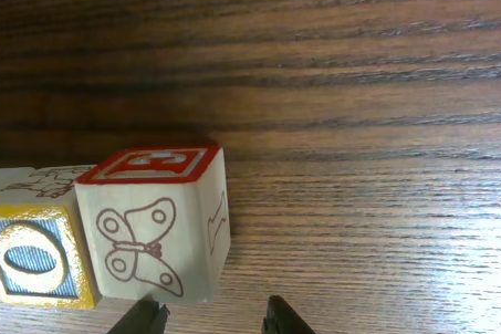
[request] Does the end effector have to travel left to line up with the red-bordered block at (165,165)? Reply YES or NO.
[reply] YES
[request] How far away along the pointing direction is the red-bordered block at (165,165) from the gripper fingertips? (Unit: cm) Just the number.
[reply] 0.8
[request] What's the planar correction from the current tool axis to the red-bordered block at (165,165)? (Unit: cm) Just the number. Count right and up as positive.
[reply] (-1.1, 3.9)
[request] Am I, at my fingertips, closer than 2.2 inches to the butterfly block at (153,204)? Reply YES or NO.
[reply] YES
